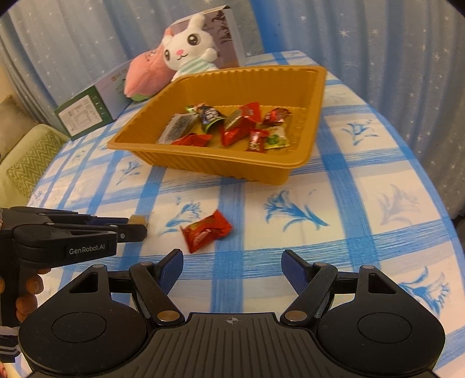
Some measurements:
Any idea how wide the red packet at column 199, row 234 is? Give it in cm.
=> 2.3 centimeters
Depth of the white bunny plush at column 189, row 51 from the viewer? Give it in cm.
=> 36.6 centimeters
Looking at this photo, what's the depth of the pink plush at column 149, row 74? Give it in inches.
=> 18.7 inches
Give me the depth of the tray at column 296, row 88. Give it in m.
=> 0.287 meters
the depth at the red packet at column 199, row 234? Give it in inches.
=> 7.9 inches
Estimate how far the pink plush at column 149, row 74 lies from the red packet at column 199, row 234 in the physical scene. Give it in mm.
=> 493 millimeters
